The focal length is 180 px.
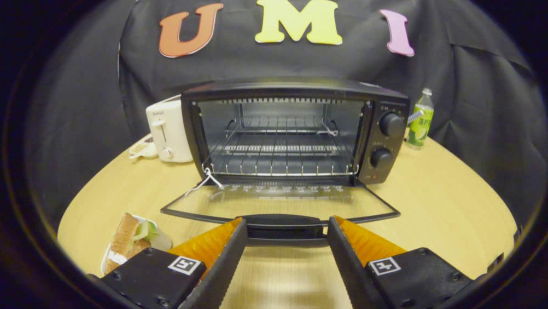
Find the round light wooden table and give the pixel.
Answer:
(444, 203)

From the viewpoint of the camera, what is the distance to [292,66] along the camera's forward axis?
576mm

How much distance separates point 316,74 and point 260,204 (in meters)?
0.564

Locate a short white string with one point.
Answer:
(207,177)

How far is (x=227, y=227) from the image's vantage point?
13.0 cm

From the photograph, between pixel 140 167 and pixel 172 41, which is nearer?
pixel 140 167

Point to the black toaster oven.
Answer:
(293, 132)

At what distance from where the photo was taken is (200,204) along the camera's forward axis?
0.874 ft

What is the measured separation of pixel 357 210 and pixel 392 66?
710 millimetres

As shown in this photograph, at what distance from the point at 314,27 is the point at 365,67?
0.908ft

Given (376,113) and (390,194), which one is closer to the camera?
(376,113)

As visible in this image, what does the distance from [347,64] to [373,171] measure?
0.542 meters

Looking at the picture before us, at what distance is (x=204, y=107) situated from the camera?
236 mm

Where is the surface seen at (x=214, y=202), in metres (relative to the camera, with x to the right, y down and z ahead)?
(-0.101, 0.091, 0.274)

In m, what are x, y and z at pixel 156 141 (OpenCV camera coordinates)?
(-0.276, -0.033, 0.341)

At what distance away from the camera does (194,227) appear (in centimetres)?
21.9

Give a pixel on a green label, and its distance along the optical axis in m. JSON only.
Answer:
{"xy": [420, 119], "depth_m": 0.344}

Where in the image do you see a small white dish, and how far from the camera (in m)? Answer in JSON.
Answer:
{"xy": [143, 147], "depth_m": 0.418}

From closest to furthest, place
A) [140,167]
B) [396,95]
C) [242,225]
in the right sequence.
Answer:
[242,225], [396,95], [140,167]

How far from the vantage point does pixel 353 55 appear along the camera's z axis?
53.3 cm

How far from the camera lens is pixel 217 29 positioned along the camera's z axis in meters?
0.502

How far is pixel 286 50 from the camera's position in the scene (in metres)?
0.550

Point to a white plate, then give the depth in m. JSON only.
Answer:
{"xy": [163, 240], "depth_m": 0.165}
